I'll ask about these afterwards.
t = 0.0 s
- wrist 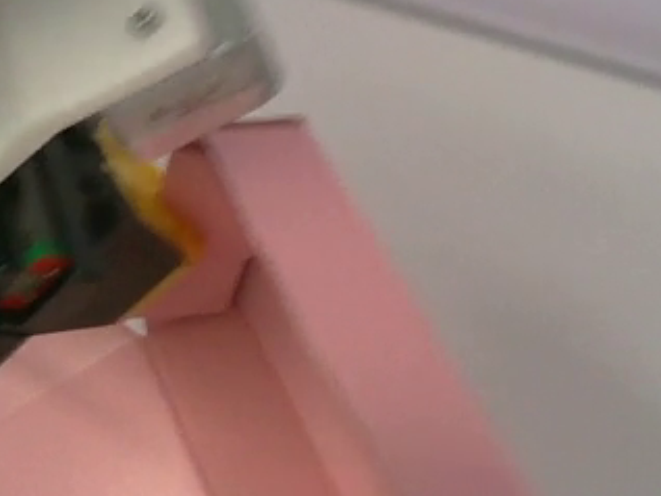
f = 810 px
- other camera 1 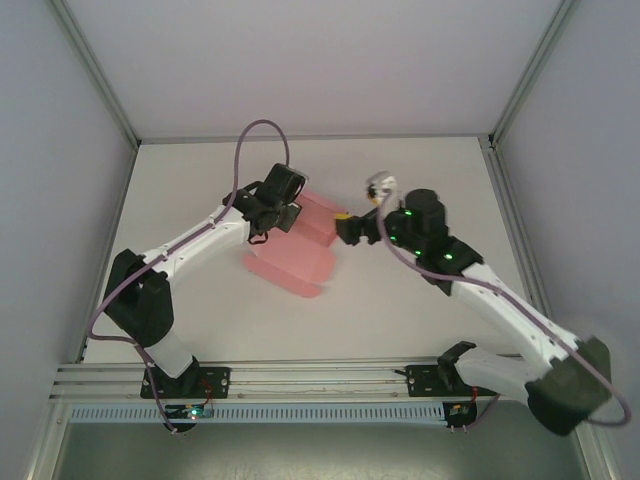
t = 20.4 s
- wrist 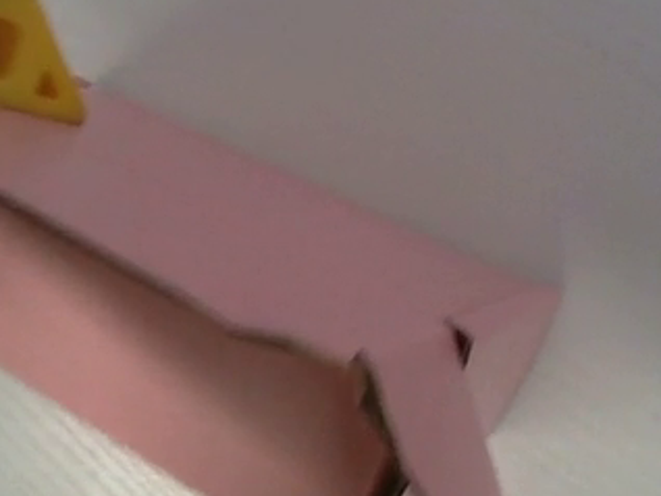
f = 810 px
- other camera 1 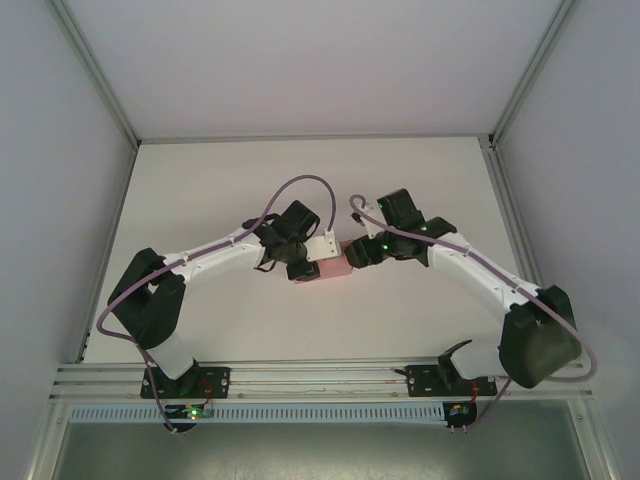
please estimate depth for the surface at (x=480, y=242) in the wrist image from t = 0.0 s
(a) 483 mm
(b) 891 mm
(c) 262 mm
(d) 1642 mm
a
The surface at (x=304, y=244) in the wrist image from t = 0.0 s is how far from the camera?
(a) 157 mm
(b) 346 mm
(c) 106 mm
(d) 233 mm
d
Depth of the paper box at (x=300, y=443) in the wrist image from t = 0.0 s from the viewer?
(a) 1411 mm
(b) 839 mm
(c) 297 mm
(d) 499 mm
c
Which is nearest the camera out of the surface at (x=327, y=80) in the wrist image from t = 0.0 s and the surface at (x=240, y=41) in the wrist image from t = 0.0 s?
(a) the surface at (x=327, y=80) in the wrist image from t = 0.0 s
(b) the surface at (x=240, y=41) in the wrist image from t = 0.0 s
b
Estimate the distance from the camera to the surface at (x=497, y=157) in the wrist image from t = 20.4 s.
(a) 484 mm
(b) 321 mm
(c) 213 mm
c
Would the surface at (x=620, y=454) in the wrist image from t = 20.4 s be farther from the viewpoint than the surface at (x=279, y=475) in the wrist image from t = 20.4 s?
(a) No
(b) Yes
b
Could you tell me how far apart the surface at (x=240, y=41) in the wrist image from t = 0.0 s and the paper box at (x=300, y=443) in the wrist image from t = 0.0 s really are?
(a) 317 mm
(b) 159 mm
b
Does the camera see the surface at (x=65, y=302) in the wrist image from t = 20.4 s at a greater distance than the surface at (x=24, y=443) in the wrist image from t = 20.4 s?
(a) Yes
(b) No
b
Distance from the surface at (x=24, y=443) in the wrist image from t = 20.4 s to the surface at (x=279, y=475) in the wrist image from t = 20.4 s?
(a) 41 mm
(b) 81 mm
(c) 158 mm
c
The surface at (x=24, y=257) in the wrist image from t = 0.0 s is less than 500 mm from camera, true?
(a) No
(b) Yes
b
